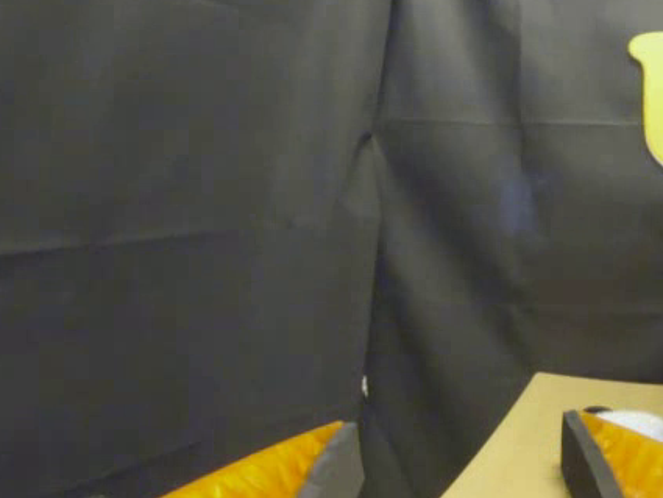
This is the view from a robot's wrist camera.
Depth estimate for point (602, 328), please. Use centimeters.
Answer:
roughly 87.8cm
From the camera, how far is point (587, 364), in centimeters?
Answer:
roughly 91.2cm
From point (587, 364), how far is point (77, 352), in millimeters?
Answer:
roughly 918mm
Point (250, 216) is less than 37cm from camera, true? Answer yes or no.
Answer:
no
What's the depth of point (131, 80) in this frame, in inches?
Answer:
roughly 24.5in
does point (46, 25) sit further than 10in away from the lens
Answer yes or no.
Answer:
yes
